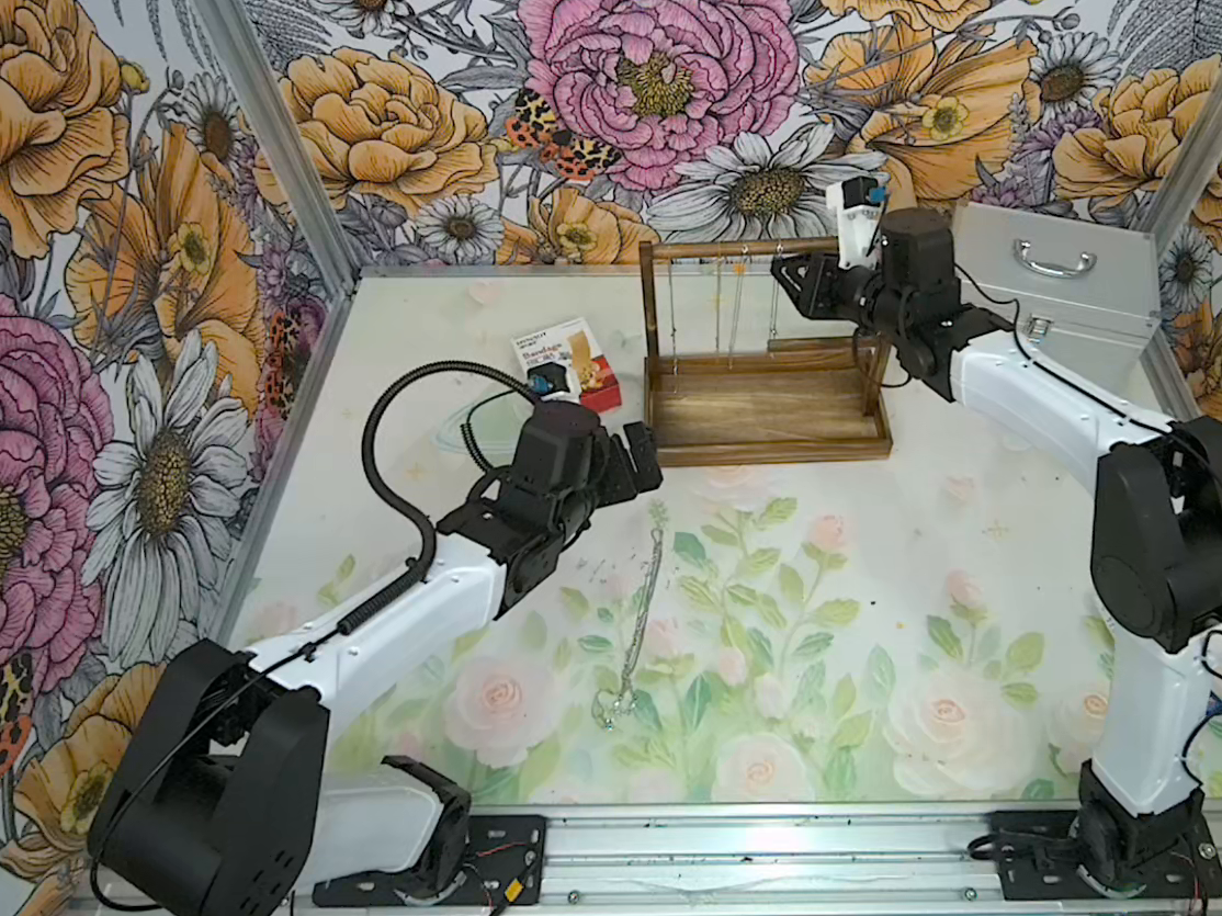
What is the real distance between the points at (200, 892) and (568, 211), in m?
0.92
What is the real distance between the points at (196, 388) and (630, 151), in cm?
58.9
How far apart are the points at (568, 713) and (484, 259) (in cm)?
69.1
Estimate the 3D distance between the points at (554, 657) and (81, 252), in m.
0.59
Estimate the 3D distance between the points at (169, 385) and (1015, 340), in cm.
84.3
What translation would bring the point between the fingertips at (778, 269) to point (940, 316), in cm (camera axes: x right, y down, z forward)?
12.7, 5.9, -19.4
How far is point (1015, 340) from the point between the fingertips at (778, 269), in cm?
31.2
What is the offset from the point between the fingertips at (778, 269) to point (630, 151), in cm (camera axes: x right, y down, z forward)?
-18.3, -17.5, 18.9
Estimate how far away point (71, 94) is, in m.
0.74
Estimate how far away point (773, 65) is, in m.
1.03
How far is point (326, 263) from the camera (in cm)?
122.8
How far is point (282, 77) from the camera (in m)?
1.03
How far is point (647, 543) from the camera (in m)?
0.96
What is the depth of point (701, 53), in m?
1.01
